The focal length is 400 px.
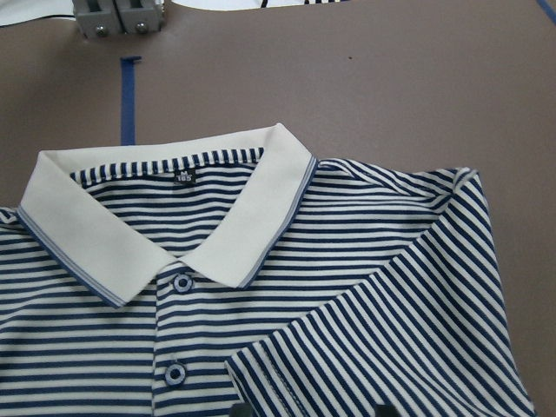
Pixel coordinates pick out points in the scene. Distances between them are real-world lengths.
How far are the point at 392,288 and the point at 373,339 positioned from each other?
33mm

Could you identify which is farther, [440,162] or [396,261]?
[440,162]

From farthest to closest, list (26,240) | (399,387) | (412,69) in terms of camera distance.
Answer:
1. (412,69)
2. (26,240)
3. (399,387)

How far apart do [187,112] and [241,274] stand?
5.75 inches

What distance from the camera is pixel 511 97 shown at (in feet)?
1.09

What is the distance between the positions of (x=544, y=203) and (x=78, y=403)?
1.032ft

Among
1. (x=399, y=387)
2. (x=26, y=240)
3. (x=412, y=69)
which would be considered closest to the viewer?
(x=399, y=387)

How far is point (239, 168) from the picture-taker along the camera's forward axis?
27.8 centimetres

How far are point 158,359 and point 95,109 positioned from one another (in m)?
0.20

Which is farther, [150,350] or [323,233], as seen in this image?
[323,233]

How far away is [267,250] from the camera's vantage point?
237mm

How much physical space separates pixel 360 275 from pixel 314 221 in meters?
0.05

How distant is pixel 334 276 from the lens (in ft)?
0.81

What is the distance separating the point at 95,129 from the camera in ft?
0.98

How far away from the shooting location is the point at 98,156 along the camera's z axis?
0.876 feet

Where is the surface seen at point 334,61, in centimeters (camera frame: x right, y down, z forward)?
(4.7, -12.5, 34.5)

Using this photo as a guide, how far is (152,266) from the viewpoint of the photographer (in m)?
0.24

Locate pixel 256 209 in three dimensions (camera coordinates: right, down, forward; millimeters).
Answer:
(-14, 2, 256)

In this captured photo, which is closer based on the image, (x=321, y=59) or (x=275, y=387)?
(x=275, y=387)

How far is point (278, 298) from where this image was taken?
0.24 metres

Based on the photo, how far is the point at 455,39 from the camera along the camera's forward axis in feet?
1.20

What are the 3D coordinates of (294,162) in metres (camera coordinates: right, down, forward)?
(0.011, -0.030, 0.271)

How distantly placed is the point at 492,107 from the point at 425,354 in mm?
213
